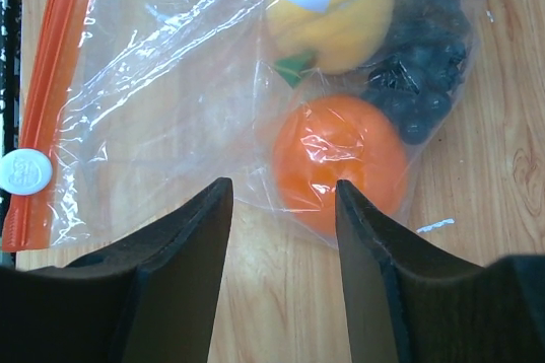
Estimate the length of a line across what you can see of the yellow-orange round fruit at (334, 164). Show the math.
Real span ≈ 7.6 cm
Edge pixels: (277, 185), (400, 140)
Apparent span = √((400 − 277)² + (185 − 140)²) = 131 px
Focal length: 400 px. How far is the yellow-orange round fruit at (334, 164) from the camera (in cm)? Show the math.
Depth = focal length × real span / apparent span = 400 × 7.6 / 131 = 23.2 cm
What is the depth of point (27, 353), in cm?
4.3
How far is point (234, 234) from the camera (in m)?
0.273
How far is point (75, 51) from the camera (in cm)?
13.8
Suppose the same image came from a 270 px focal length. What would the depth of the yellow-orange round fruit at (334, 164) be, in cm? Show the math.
Depth = focal length × real span / apparent span = 270 × 7.6 / 131 = 15.7 cm
